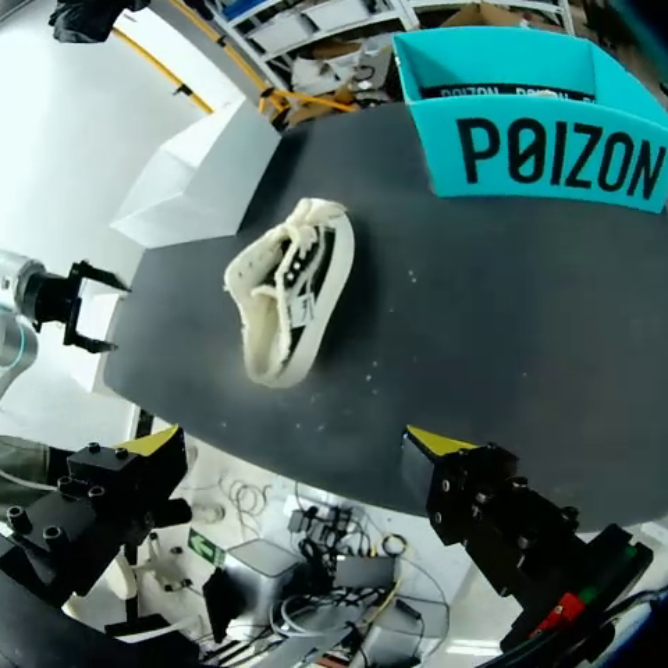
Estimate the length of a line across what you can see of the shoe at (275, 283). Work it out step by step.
True span ≈ 14.0 cm
Edge pixels: (228, 264), (334, 307)
Span in pixels = √((334 - 228)² + (307 - 264)²) = 114 px
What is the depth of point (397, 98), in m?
1.255
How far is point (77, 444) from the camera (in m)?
1.236
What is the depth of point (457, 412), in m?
0.256
